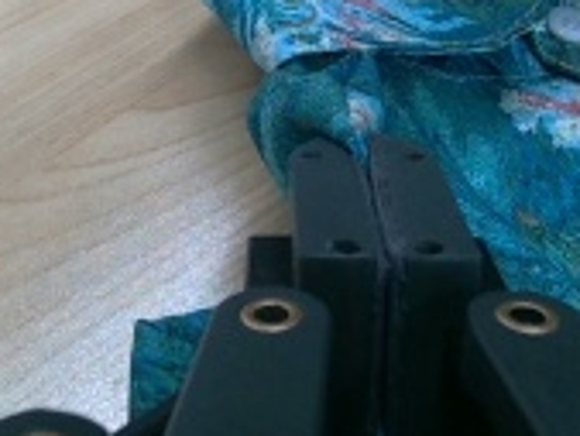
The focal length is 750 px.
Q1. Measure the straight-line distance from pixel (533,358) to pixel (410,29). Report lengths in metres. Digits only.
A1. 0.110

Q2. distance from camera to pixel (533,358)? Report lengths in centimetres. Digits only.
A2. 6.7

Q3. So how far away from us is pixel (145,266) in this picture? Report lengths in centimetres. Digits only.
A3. 14.7

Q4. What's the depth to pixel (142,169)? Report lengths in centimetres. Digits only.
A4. 15.8

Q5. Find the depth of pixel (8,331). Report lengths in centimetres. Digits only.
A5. 13.7

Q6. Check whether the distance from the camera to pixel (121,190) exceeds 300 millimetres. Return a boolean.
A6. False

